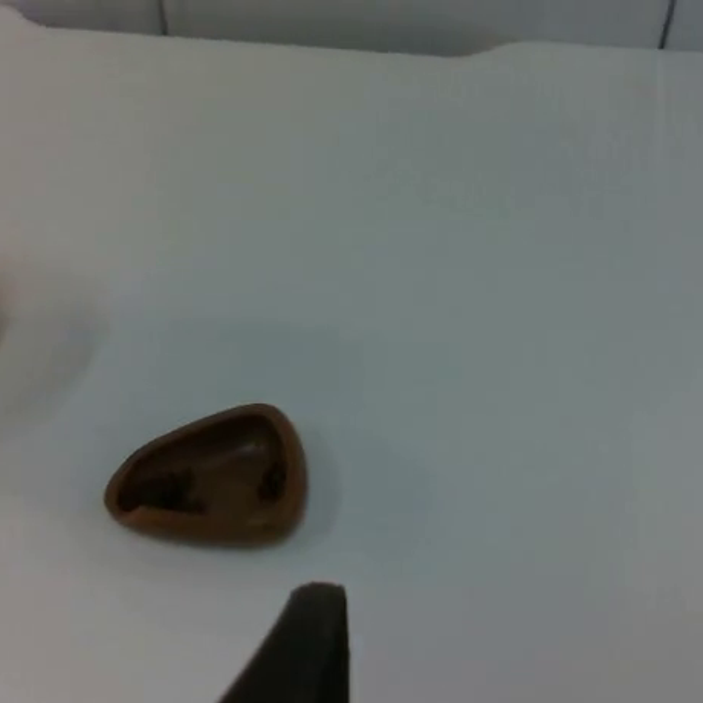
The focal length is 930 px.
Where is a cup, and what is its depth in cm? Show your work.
Pixel: (213, 476)
Opposite edges: (113, 517), (306, 459)
Size in the image = √((306 - 113)² + (517 - 459)²) = 202 px
Actual size ≈ 9.4 cm
Distance = focal length × actual size / size in the image = 930 × 9.4 / 202 = 43.3 cm
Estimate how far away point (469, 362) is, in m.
0.517
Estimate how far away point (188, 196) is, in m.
0.615
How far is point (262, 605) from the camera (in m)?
0.425
